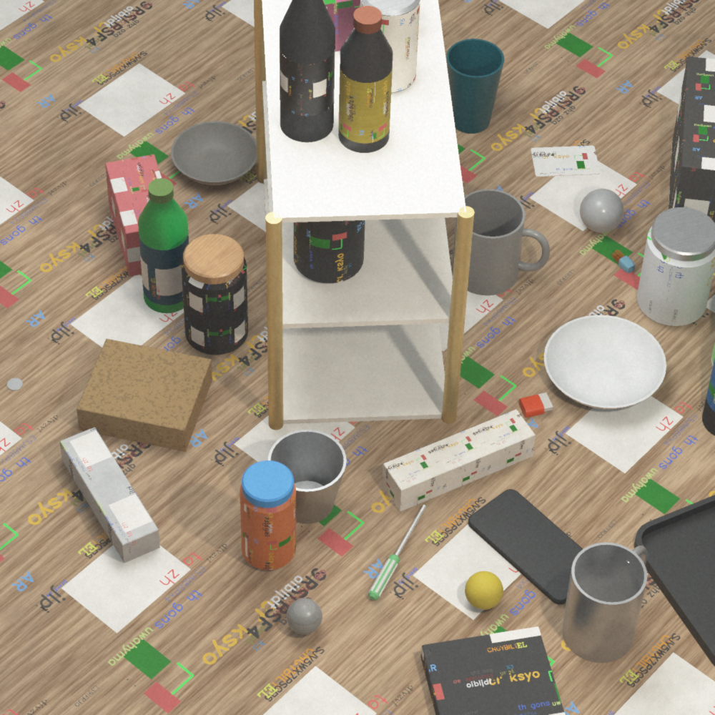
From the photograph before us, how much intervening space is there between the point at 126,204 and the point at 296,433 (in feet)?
1.384

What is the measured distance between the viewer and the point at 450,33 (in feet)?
10.170

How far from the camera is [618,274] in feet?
9.205

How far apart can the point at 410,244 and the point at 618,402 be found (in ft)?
1.055

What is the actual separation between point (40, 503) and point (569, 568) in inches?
24.11

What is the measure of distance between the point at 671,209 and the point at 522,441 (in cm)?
35.9

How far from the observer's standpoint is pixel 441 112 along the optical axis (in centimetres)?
248.0

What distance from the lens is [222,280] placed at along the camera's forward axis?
2.601 metres

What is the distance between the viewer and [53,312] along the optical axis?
8.997 ft

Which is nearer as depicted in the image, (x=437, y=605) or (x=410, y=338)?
(x=437, y=605)

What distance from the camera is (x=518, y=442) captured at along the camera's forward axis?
2572 mm

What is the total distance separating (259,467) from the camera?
7.951ft

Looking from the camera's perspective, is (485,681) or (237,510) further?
(237,510)

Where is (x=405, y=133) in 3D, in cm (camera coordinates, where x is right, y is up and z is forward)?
(5.3, 24.9, 245.7)

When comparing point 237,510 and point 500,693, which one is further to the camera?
point 237,510

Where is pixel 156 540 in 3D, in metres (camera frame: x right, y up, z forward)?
(-0.228, -0.208, 2.499)

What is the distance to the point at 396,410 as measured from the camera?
2.643m
